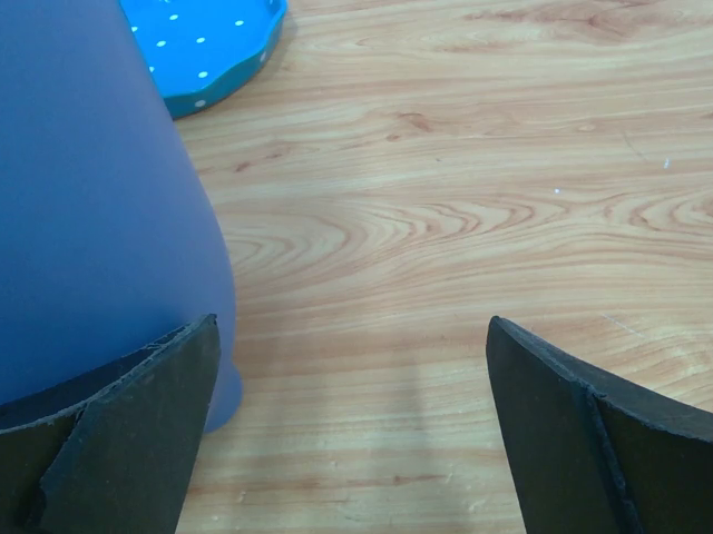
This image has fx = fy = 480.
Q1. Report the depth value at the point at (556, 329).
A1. The depth is 8.7 in.

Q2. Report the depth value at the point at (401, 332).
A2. The depth is 9.1 in.

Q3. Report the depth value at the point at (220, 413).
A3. The depth is 7.8 in.

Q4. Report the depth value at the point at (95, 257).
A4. The depth is 4.2 in.

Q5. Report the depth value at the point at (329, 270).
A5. The depth is 10.0 in.

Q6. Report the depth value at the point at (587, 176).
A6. The depth is 10.6 in.

